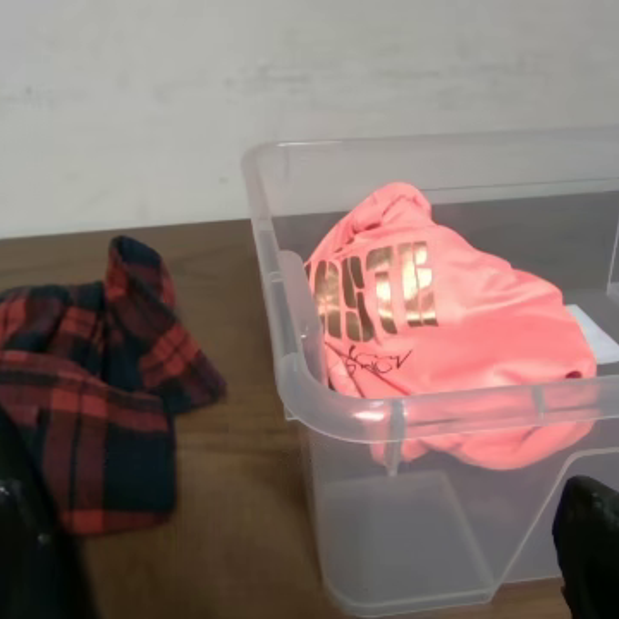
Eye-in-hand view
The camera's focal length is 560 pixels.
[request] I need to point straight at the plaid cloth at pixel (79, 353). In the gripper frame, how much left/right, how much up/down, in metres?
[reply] left by 0.119 m and down by 0.098 m
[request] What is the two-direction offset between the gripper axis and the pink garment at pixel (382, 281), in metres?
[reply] right by 0.067 m and down by 0.069 m
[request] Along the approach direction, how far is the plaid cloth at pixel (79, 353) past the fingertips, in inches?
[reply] 8.6 in
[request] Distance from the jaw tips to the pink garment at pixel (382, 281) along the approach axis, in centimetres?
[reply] 26.0 cm
